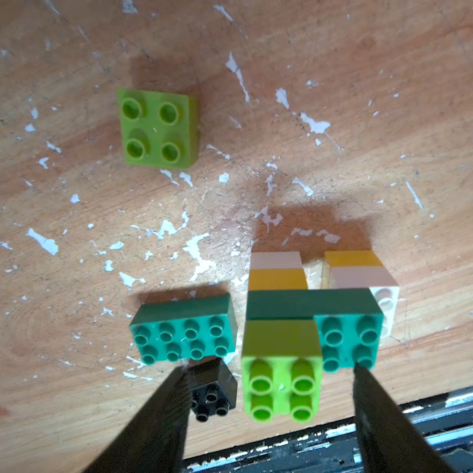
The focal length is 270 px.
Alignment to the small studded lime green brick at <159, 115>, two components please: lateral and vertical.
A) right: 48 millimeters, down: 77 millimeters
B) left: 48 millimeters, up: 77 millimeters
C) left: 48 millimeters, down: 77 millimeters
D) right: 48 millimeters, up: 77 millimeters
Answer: B)
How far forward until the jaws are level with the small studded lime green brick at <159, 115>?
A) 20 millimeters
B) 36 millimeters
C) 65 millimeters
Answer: C)
